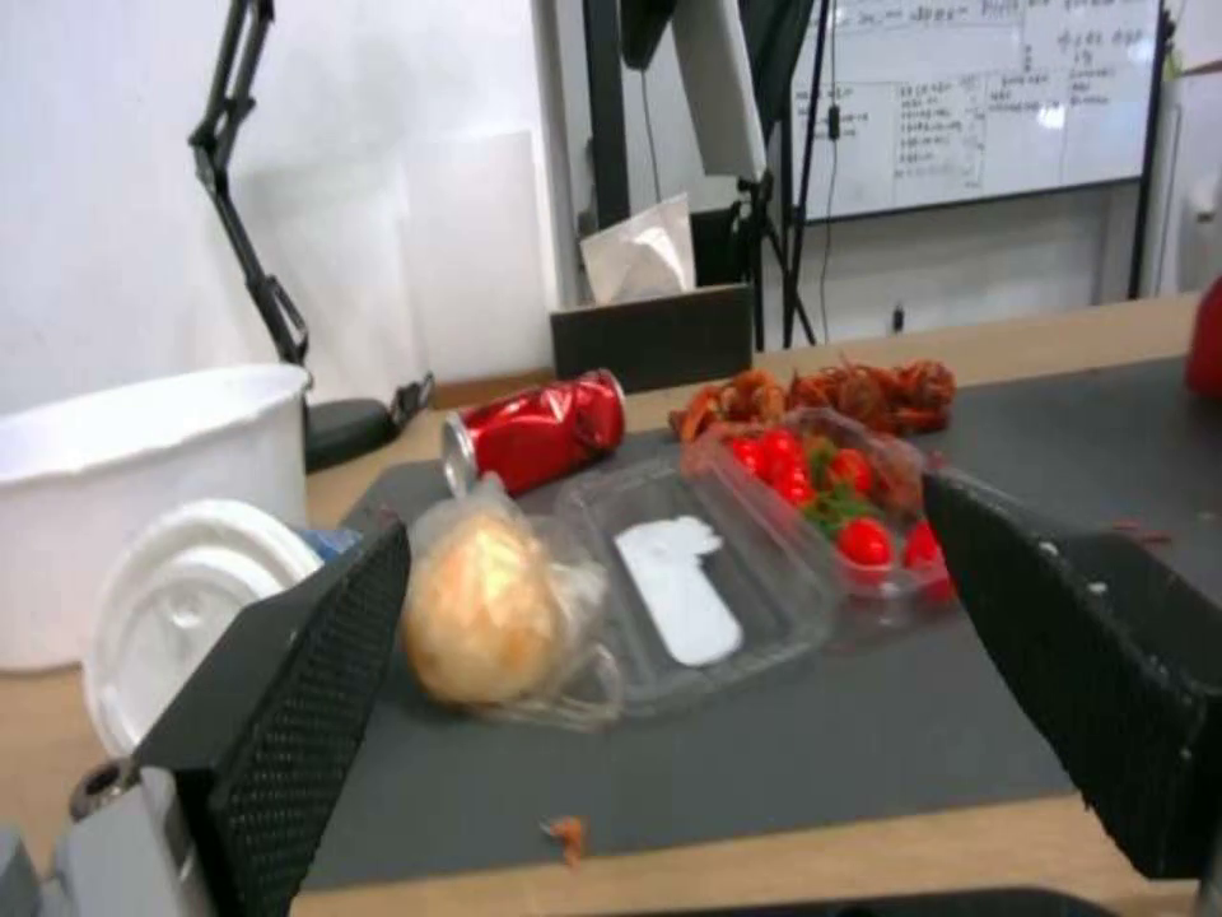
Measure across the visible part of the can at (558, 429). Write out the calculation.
Physical size ≈ 14.7 cm
Edge pixels: (443, 466), (623, 409)
Size in the image = √((623 − 443)² + (466 − 409)²) = 189 px
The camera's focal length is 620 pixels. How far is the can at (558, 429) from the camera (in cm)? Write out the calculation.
Depth = focal length × physical size ÷ size in the image = 620 × 14.7 ÷ 189 = 48.2 cm
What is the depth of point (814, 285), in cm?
272.6
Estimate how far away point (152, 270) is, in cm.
76.2
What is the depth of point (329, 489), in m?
0.56
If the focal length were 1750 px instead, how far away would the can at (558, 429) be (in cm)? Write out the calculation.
Depth = focal length × physical size ÷ size in the image = 1750 × 14.7 ÷ 189 = 136.1 cm
